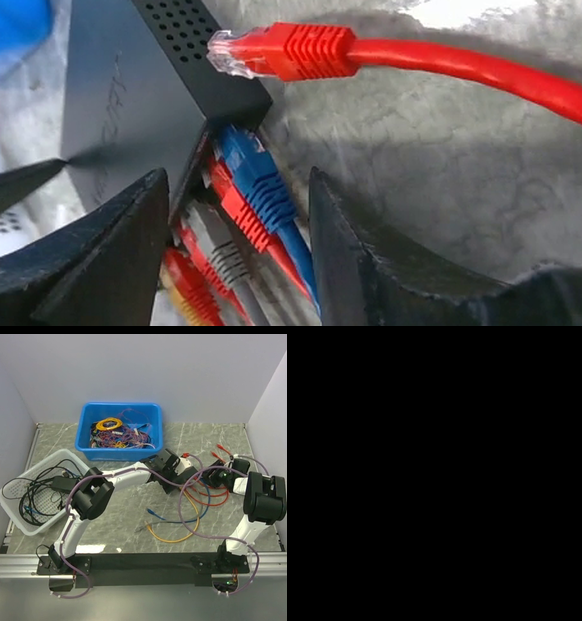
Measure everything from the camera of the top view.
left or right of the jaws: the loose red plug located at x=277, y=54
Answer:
right
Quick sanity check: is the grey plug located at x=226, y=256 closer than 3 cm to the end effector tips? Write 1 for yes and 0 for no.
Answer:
0
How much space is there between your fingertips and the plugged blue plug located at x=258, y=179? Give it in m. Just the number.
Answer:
0.006
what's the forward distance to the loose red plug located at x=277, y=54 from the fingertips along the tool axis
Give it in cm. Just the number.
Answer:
0.9
